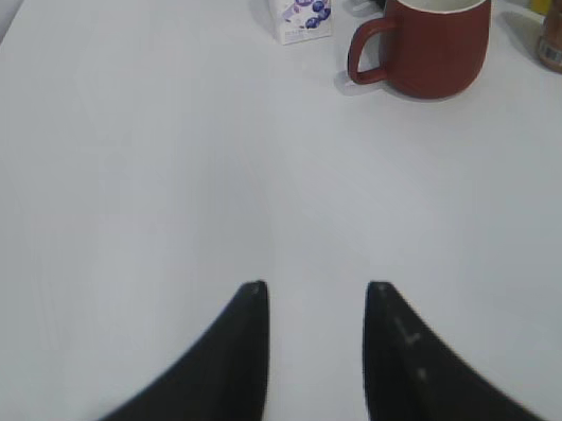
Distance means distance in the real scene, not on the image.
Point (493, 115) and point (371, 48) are 13.8 cm apart.
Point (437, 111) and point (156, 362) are 28.8 cm apart.
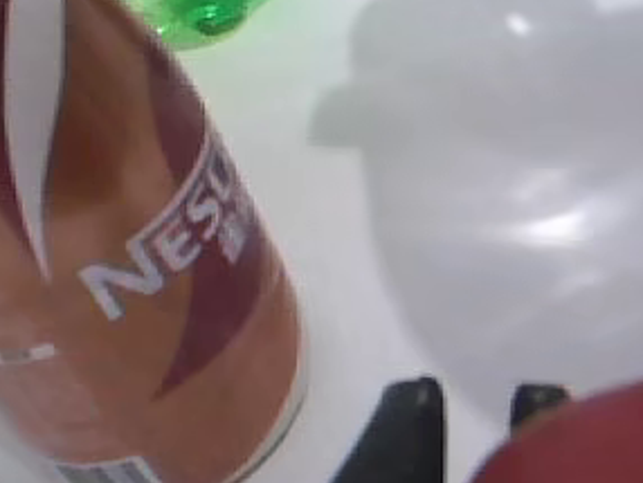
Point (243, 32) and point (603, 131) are 12.1 cm apart.
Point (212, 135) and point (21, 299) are 4.1 cm apart.
